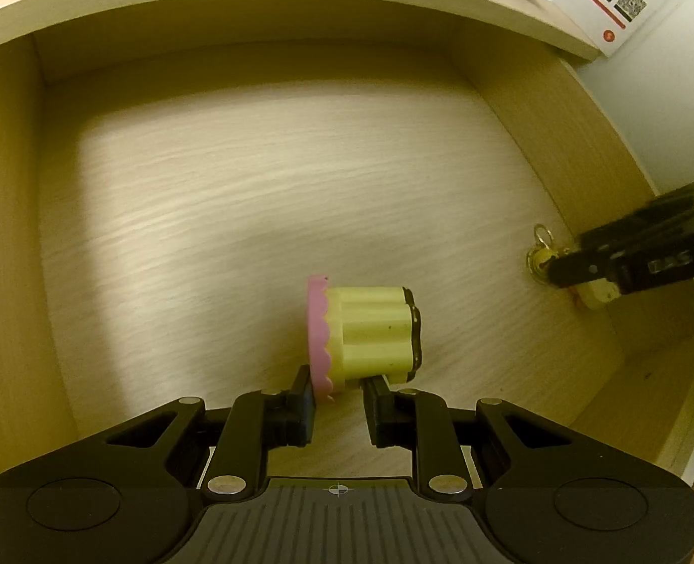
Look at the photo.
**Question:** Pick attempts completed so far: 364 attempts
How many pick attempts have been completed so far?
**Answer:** So far, 364 attempts have been completed.

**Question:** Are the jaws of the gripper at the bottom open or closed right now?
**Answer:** Partly open.

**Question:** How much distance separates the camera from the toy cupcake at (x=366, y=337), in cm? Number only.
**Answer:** 12.2

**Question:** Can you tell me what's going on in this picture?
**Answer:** A black gripper is at a yellow, fluted toy with a pink scalloped edge over a pale wooden box, while another black tool at the right is by a small item with a metal ring.

